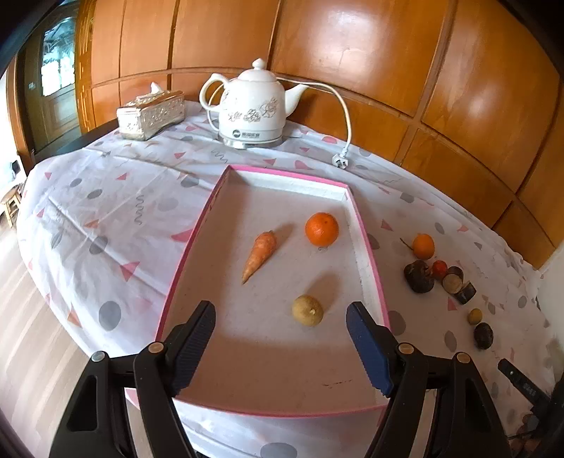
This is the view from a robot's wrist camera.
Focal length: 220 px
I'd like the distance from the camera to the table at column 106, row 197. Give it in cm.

26.2cm

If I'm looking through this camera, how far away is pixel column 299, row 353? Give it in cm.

16.9cm

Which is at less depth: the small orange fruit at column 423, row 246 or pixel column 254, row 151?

the small orange fruit at column 423, row 246

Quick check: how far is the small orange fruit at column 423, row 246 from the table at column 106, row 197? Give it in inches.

19.9in

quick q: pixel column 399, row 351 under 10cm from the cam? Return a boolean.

true

